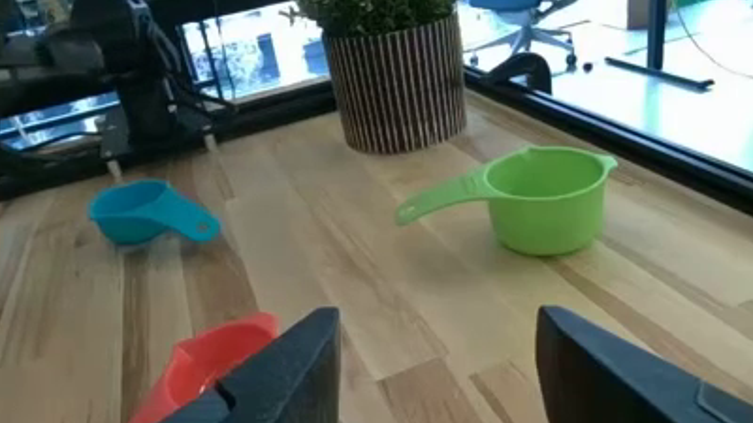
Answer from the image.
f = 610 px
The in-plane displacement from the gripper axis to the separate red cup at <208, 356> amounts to 10.7 cm left and 12.2 cm down.
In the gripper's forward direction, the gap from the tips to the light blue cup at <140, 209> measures 36.8 cm.
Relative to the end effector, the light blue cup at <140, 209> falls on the left.
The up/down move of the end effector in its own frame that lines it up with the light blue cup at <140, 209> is 10.2 cm down.
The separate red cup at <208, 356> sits 24.5 cm from the gripper's fingertips.
